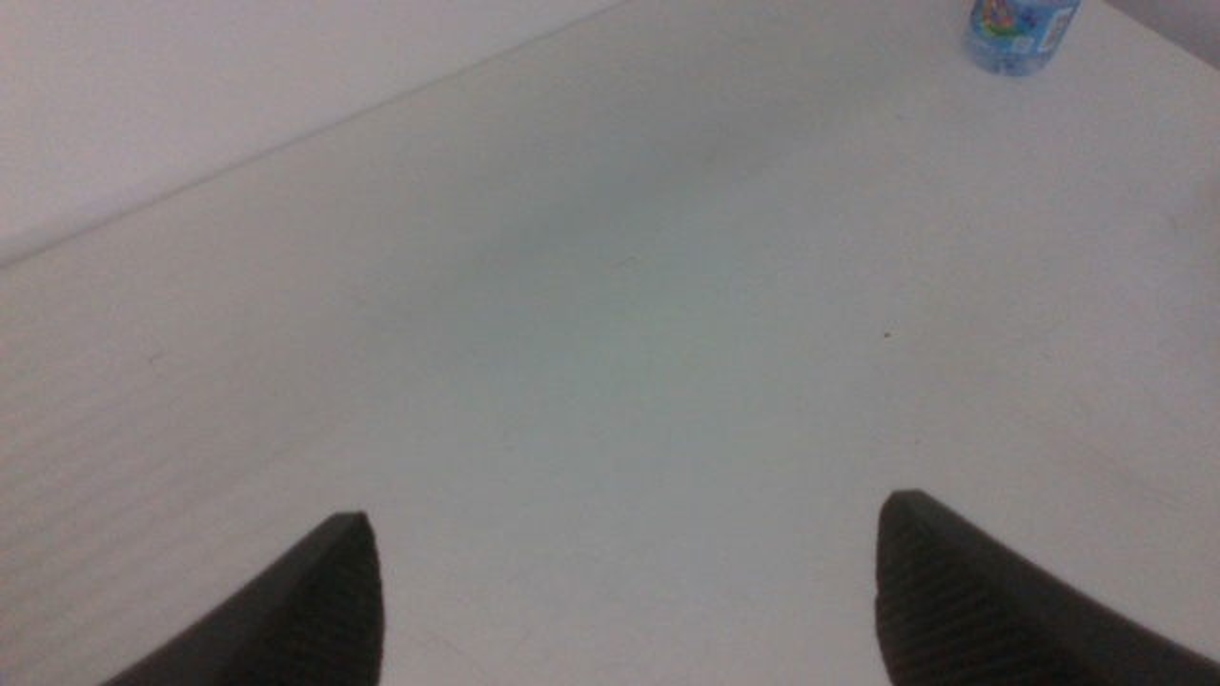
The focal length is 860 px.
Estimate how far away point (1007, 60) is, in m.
0.609
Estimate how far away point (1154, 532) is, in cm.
42.6
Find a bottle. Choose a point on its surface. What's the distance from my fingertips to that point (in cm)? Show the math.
Where the fingertips would meet: at (646, 554), depth: about 11.9 cm
Bottle: at (1018, 27), depth: about 58.7 cm
Ahead = object depth - fingertip depth = 58.7 - 11.9 = 46.8 cm
Right of the fingertips: about 26.7 cm
Down from the fingertips: about -24.5 cm
Distance = sqrt(ahead^2 + right^2 + down^2) = sqrt(46.8^2 + 26.7^2 + (-24.5)^2) = 59.2 cm
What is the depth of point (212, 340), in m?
0.503
